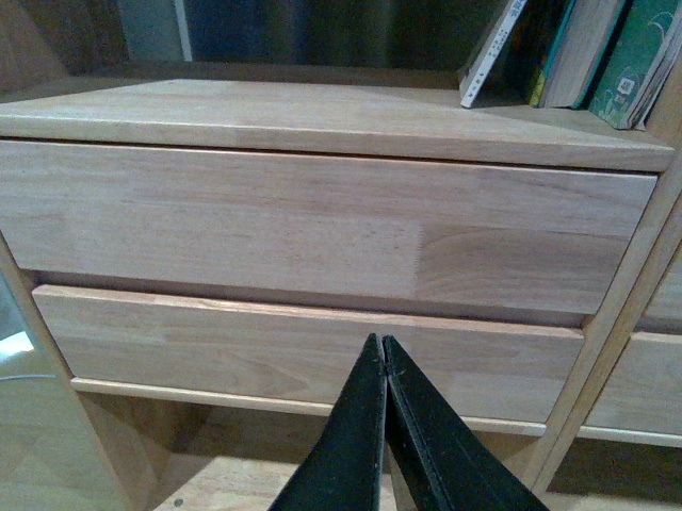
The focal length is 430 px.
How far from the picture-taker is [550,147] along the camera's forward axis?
0.994 ft

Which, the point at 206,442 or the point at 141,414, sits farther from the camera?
the point at 206,442

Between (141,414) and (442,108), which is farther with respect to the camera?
(141,414)

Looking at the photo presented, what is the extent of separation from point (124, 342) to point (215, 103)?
27.4 centimetres

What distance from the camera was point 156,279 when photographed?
1.334 ft

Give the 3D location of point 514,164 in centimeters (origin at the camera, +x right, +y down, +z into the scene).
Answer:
(13.0, -7.2, 31.7)

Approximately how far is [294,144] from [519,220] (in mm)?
185

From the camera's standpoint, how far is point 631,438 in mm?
468

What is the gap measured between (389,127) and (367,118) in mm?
29

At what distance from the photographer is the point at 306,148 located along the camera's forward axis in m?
0.322

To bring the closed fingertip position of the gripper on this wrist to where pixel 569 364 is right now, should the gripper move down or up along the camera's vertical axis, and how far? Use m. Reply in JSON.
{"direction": "down", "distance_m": 0.081}

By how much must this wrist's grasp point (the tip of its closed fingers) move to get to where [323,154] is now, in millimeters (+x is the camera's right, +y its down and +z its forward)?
(-22, -102, 224)

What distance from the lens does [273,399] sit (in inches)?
19.24

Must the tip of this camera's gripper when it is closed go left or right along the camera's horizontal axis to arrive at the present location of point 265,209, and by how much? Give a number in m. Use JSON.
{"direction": "left", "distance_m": 0.070}

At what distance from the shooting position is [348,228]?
0.353 m

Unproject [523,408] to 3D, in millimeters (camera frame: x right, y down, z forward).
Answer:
(198, 160, 456)

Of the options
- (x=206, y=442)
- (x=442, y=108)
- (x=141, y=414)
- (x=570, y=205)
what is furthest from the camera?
(x=206, y=442)

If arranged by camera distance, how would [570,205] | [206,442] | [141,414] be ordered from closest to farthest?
[570,205], [141,414], [206,442]

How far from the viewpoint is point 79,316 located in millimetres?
447

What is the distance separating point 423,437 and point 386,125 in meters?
0.296

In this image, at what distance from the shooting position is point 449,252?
355mm

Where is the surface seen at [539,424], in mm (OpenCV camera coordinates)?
(222, 183, 469)

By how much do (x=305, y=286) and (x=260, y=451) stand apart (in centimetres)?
55.0

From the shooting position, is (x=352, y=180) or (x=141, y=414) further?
(x=141, y=414)

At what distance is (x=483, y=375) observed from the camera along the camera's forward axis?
432 mm

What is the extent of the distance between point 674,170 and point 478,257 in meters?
0.148

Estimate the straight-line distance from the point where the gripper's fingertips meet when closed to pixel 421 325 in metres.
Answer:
0.311
